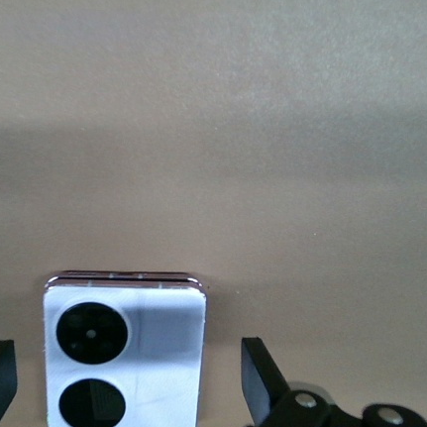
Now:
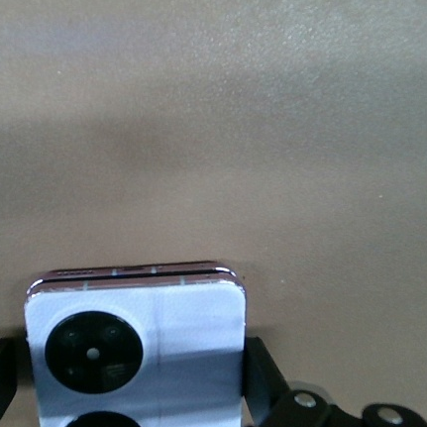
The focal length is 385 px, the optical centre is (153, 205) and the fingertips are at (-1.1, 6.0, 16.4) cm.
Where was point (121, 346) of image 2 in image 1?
[112, 330]
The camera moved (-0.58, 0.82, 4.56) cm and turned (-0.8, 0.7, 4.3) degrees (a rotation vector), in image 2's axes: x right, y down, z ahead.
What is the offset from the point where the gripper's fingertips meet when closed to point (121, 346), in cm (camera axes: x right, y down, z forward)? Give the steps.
Same point in image 1: (112, 330)
Lens distortion: small
With the camera's turn undone = (112, 330) rotated by (0.8, -0.7, -4.3) degrees = (117, 327)
Disparity in y = 327 − 346 = -19 px
Pixels from centre = 327 − 205 = 122 px
Depth = (focal length × move down − pixels from centre × move ahead) ÷ disparity = (385 × 0.82 − 122 × 4.56) ÷ (-19) = (315.7 − 556.32) ÷ (-19) = -240.62 ÷ (-19) = 12.7 cm
Right of the camera = (x − centre x) × depth ÷ focal length = (121 − 153) × 12.7 ÷ 385 = -1.1 cm
Down from the camera = (y − centre y) × depth ÷ focal length = (346 − 205) × 12.7 ÷ 385 = 4.7 cm
Offset = (right, down, depth) − fingertips = (-1.1, 4.7, 12.7) − (-1.1, 6.0, 16.4) = (0.0, -1.3, -3.7) cm
Between the fingers? maybe
